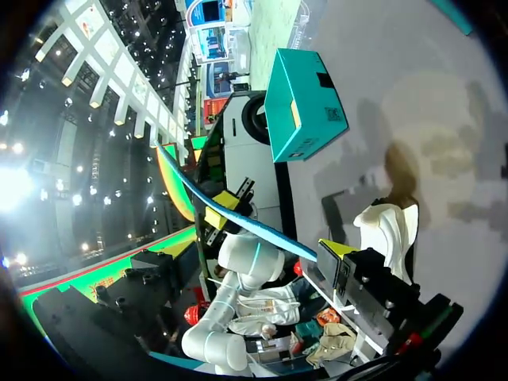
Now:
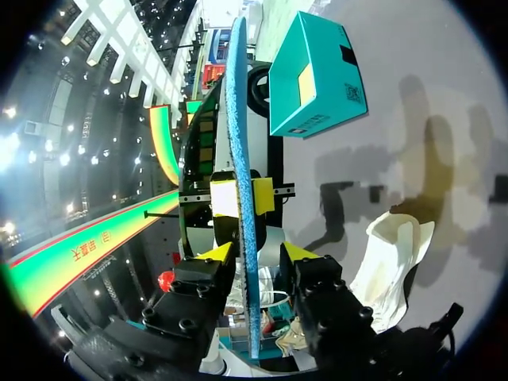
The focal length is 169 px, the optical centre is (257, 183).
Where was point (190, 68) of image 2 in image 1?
[190, 105]
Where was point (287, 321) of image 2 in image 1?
[317, 338]
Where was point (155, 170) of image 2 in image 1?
[168, 208]
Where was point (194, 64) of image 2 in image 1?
[194, 100]
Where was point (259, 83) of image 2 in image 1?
[258, 113]
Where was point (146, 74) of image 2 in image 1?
[148, 114]
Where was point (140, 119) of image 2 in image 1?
[148, 159]
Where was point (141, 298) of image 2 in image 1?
[164, 333]
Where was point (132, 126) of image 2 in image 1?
[141, 166]
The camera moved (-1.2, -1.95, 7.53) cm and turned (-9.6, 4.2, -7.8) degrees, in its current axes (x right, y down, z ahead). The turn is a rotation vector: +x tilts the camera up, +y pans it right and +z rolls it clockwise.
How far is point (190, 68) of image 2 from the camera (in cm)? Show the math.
Same point in image 1: (190, 105)
Lens distortion: too large to triangulate
Estimated depth ≈ 589.0 cm
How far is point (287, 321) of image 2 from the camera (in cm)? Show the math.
Same point in image 1: (317, 338)
Lens distortion: too large to triangulate
Estimated depth ≈ 190.8 cm
